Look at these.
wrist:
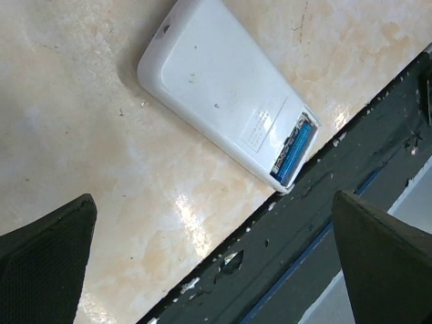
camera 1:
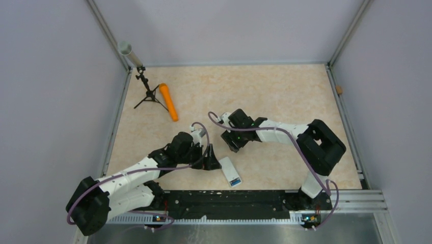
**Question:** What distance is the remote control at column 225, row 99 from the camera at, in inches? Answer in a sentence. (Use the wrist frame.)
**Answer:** The remote control at column 225, row 99 sits 7.7 in from the camera.

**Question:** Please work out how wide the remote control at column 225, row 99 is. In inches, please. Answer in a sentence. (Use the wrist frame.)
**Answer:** The physical width of the remote control at column 225, row 99 comes out to 2.1 in.

